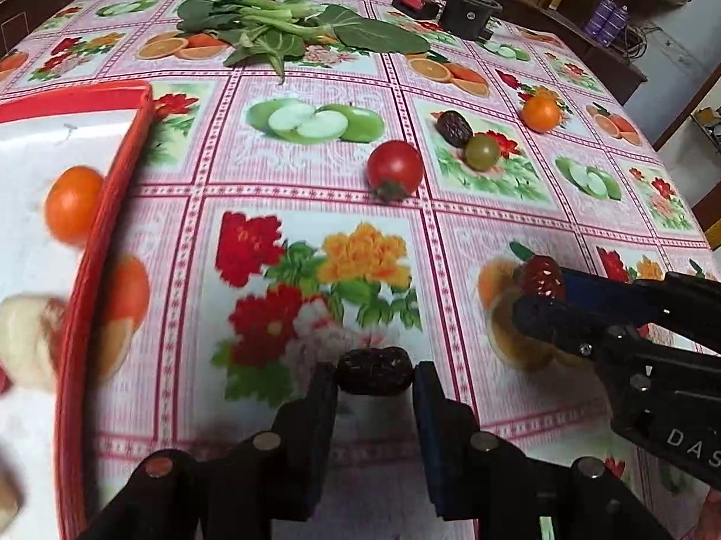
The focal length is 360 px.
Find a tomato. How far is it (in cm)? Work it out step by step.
Location: (395, 167)
Edges: (367, 180), (421, 160)
Apparent span = sqrt((421 - 367)^2 + (180 - 160)^2) = 58 px
Actual span ≈ 2.9 cm
Depth = focal length * actual span / apparent span = 360 * 2.9 / 58 = 18.0 cm
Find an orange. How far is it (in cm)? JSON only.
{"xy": [539, 112], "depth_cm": 26.6}
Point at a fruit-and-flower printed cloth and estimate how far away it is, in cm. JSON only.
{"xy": [259, 260], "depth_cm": 15.2}
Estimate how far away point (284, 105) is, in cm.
20.7
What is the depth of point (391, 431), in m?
0.13
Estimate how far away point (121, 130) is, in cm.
16.5
